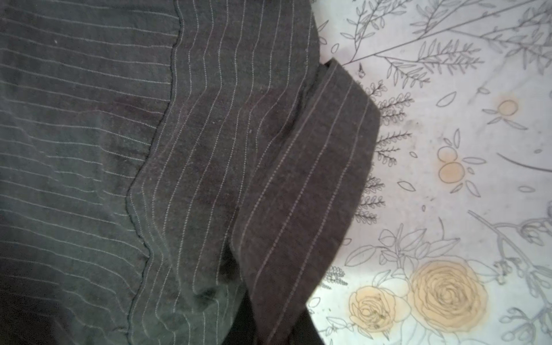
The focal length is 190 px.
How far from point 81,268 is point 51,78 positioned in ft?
0.461

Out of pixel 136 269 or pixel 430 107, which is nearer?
pixel 430 107

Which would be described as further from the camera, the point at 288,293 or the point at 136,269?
the point at 136,269

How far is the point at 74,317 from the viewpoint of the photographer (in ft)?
0.497

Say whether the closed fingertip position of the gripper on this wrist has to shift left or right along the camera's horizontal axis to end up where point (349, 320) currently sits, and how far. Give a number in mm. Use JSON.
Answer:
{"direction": "right", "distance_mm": 48}

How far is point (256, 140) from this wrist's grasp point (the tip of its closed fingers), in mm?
70

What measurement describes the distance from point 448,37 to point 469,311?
0.146 m

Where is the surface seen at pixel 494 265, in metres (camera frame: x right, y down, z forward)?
(0.122, 0.050, 0.106)

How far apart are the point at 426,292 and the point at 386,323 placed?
29 millimetres

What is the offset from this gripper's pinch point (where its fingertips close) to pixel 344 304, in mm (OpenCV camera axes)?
(46, 29, 27)

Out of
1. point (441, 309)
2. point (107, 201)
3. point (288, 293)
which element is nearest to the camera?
point (288, 293)

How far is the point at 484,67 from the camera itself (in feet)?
0.352

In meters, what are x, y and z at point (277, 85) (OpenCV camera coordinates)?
(0.002, -0.048, 0.120)

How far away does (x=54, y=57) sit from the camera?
15.0 cm

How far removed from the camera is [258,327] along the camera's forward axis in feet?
0.204

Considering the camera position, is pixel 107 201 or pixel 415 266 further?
pixel 107 201

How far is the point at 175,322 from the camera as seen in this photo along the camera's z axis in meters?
0.129

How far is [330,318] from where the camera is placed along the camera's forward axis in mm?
122

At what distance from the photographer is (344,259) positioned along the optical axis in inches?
4.75

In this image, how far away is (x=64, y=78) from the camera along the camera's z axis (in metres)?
0.148

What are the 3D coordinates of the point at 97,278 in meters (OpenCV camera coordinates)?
(-0.134, 0.079, 0.147)

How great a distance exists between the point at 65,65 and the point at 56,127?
0.150 ft

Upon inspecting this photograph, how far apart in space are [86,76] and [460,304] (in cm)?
28.5

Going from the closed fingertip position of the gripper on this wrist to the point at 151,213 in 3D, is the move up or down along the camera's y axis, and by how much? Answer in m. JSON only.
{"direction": "up", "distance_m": 0.024}

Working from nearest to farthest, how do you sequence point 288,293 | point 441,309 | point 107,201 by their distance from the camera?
point 288,293 → point 441,309 → point 107,201

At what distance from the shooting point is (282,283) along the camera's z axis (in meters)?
0.079
